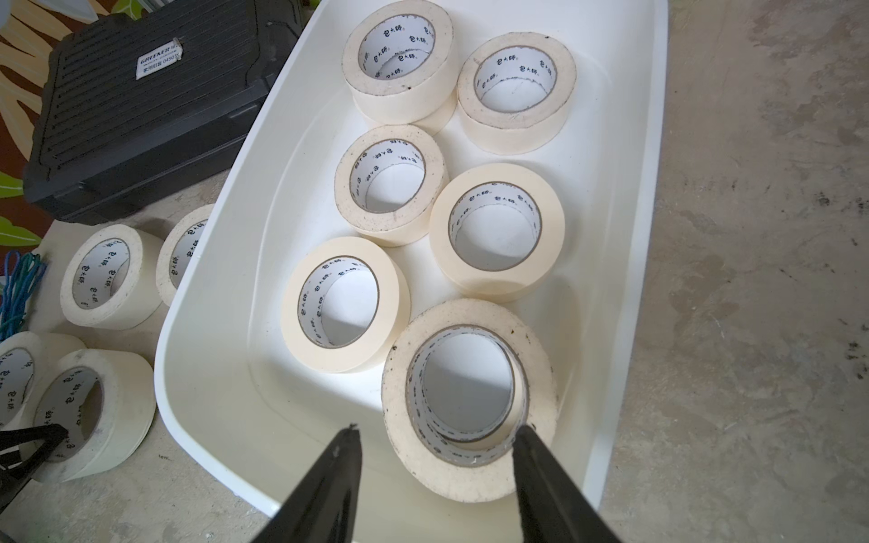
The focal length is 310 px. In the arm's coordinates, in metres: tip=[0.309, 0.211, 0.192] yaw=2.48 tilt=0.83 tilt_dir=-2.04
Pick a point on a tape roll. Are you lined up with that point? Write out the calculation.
Tape roll: pixel (514, 117)
Going straight down, the gripper lands at: (476, 411)
Error right in the picture ~ 0.050 m
Error up in the picture ~ 0.244 m
Picture right, in the arm's axes = (cos(yaw), sin(yaw)) = (cos(2.48), sin(2.48)) = (-0.789, 0.614)
Picture up, in the arm's axes = (-sin(yaw), cos(yaw)) = (-0.614, -0.789)
Move = error right * picture right + error up * picture up = 0.050 * (-0.789, 0.614) + 0.244 * (-0.614, -0.789) = (-0.189, -0.162) m
Target = tip + move = (0.309, 0.211) + (-0.189, -0.162) = (0.120, 0.049) m
Distance to move = sqrt((-0.189)**2 + (-0.162)**2) = 0.249 m
Lined up (within 0.02 m)? 0.249 >= 0.02, so no
